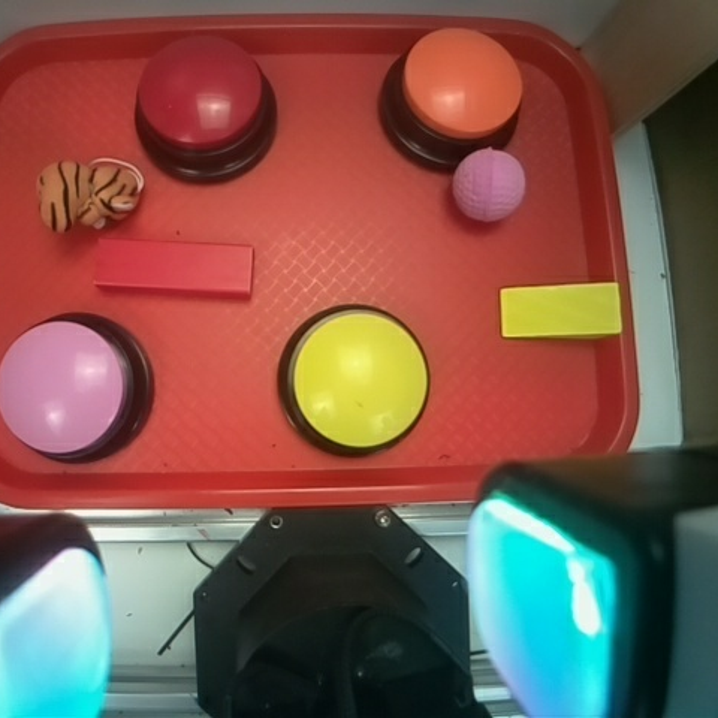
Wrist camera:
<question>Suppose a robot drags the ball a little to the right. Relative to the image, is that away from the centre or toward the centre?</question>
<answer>Away from the centre.</answer>
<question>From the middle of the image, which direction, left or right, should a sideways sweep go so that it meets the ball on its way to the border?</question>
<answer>Right.</answer>
